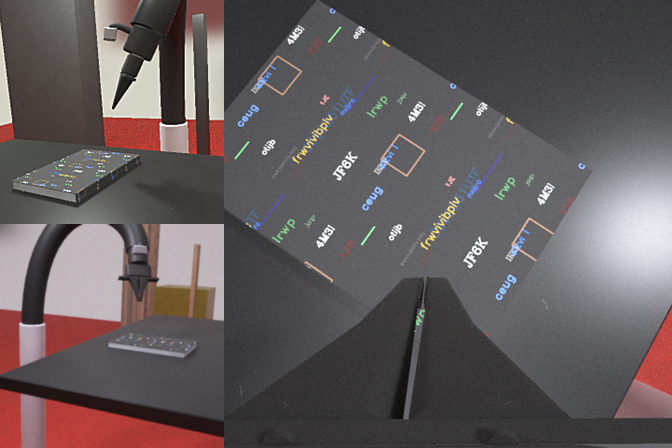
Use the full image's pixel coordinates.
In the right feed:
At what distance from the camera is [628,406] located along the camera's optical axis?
617 mm

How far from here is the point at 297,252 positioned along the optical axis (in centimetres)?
24.8

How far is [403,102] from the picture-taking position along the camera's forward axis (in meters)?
0.266

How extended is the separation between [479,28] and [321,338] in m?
0.249

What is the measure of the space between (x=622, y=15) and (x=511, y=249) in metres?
0.204

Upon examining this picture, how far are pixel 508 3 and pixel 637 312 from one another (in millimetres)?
244

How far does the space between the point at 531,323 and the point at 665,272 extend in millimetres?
98

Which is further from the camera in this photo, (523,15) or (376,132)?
(523,15)

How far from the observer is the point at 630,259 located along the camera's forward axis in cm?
26.7

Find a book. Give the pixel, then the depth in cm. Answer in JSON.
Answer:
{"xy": [389, 171], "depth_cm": 25.8}

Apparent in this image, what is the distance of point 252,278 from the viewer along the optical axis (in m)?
0.262

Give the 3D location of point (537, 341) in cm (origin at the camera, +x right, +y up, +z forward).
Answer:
(5.8, -7.7, 25.7)

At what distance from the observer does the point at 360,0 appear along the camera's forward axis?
11.74 inches

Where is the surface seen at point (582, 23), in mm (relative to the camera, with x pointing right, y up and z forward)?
(102, 152, 297)

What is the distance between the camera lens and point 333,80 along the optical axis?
0.881ft

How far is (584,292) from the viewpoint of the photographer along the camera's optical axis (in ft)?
0.862
